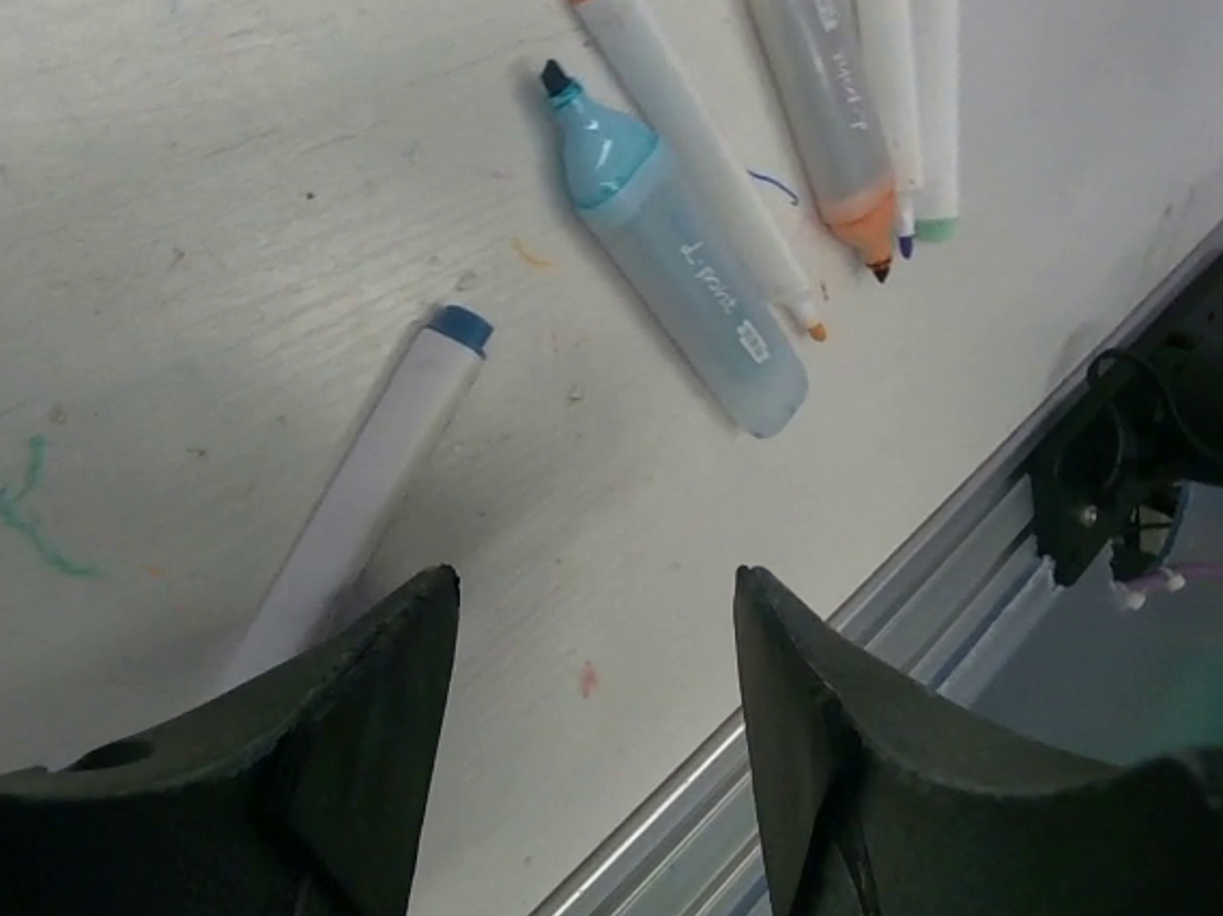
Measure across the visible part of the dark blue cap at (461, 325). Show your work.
True span ≈ 1.0 cm
Edge pixels: (437, 312), (486, 339)
Span in the image = sqrt((486 - 437)^2 + (339 - 312)^2) = 56 px
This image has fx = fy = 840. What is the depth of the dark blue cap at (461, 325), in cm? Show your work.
Depth = focal length * true span / span in the image = 840 * 1.0 / 56 = 15.0 cm
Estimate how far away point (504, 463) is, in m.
0.177
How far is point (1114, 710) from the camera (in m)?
0.441
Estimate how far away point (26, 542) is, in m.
0.126
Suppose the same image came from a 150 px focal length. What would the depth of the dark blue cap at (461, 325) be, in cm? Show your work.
Depth = focal length * true span / span in the image = 150 * 1.0 / 56 = 2.7 cm
